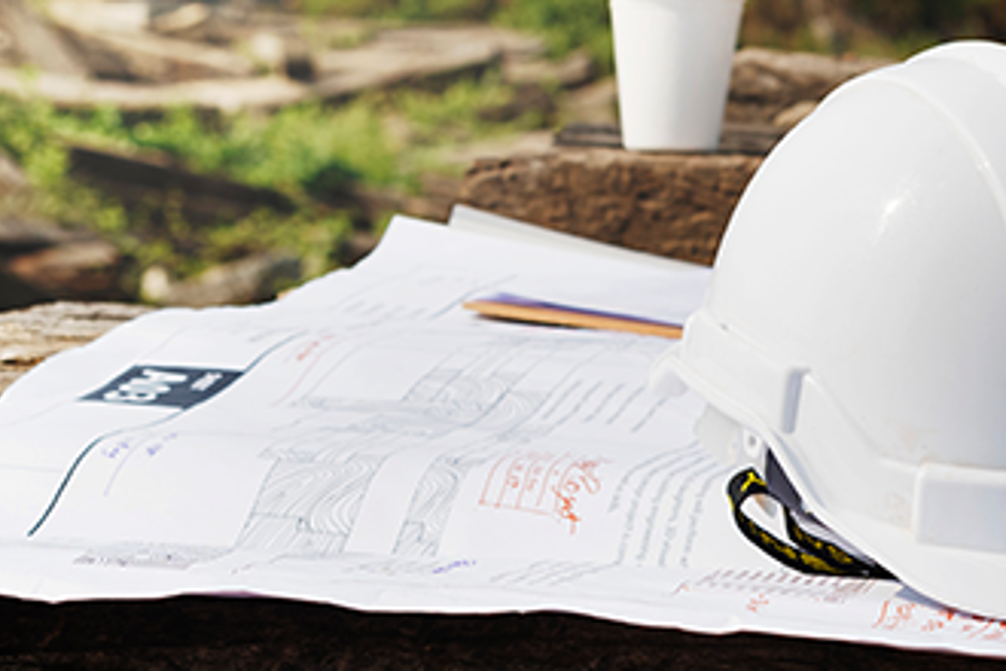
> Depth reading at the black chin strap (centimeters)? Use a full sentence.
Seen from the camera, the black chin strap lies at a depth of 56.7cm.
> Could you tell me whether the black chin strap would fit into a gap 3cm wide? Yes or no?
Yes.
